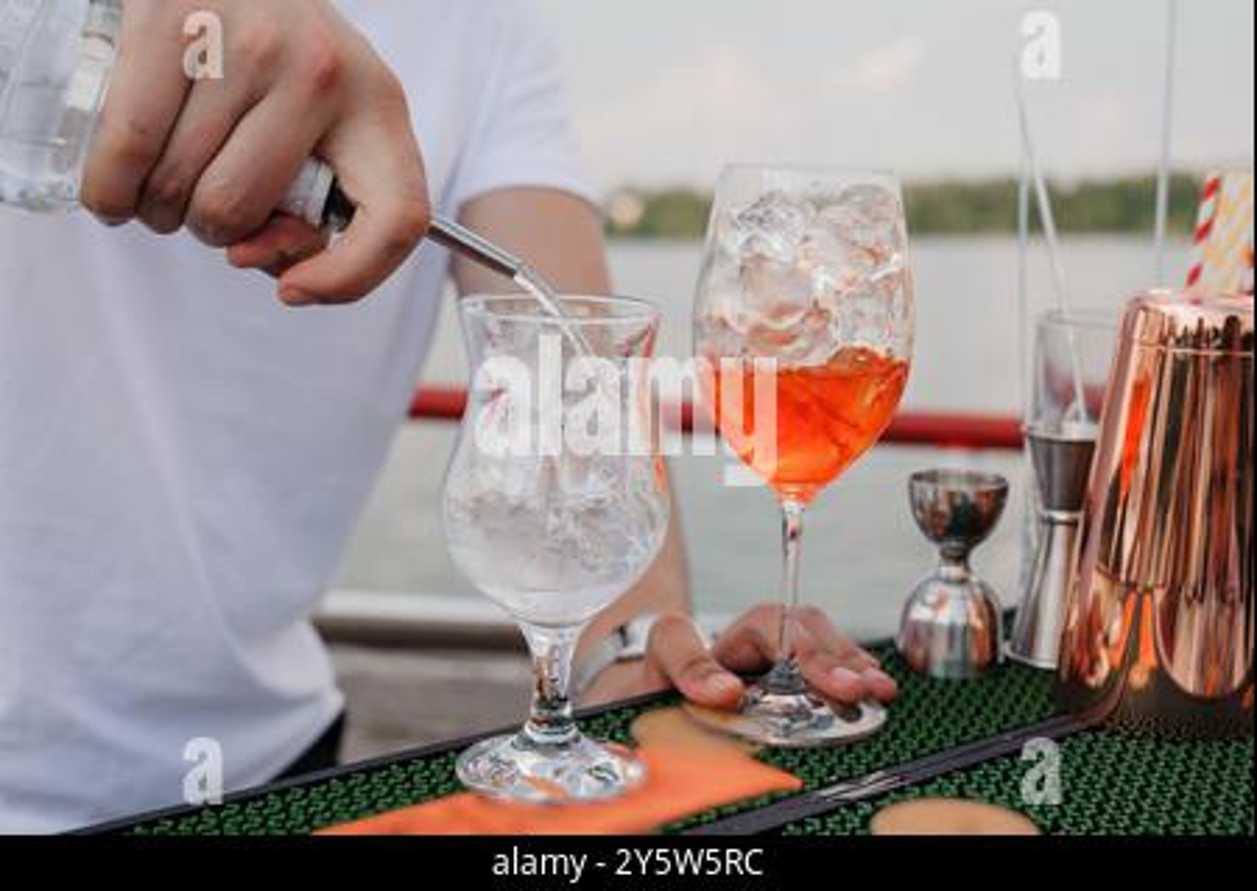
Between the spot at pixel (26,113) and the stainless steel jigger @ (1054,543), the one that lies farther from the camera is the stainless steel jigger @ (1054,543).
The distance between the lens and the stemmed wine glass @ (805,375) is 0.819 m.
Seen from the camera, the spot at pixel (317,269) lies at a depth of 0.751 m.
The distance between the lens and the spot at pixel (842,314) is 0.813 m.
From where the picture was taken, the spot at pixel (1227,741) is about 0.817 m away.
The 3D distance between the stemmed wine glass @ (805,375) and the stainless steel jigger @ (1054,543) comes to 0.166 m.
